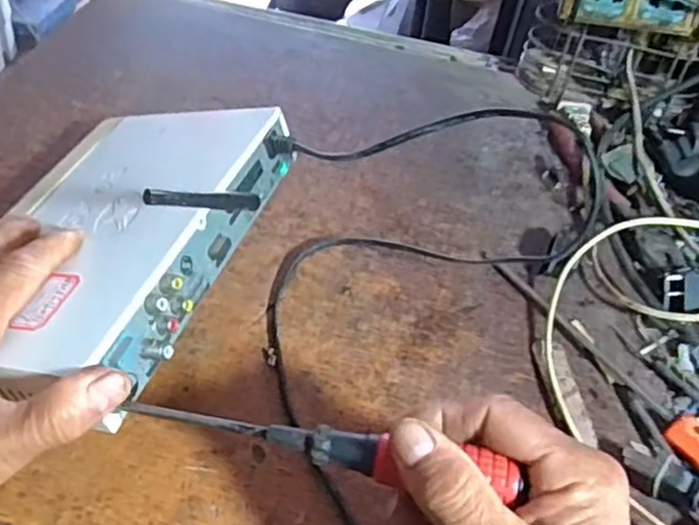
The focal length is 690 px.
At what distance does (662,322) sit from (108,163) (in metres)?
0.368

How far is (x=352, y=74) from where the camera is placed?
63.6cm

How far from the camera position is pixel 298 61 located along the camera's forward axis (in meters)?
0.636

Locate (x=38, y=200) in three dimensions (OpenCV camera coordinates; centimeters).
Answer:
(-18.9, -3.8, 40.7)

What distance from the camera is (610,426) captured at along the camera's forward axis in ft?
1.325

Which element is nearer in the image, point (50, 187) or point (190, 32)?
point (50, 187)

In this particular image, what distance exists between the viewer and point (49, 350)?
0.994 feet

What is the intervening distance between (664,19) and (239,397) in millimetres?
426

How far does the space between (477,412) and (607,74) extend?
450mm

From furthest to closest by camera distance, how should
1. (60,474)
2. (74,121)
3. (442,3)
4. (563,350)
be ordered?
(442,3)
(74,121)
(563,350)
(60,474)

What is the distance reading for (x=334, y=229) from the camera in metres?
0.487

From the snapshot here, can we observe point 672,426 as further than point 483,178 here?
No

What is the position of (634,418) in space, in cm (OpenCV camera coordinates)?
(16.3, 9.0, 40.9)

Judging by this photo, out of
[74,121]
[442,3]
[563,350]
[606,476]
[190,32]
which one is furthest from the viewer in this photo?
[442,3]

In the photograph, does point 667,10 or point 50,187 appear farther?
point 667,10

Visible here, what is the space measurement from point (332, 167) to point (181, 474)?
0.270m

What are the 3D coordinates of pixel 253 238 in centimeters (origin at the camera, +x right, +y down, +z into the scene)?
(-6.6, -1.6, 47.0)

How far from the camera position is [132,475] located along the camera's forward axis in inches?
13.51

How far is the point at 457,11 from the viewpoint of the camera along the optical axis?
196.5 centimetres

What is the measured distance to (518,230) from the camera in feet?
1.680

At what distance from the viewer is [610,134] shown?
58.3cm

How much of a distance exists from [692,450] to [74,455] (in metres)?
0.327

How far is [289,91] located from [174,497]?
0.377m
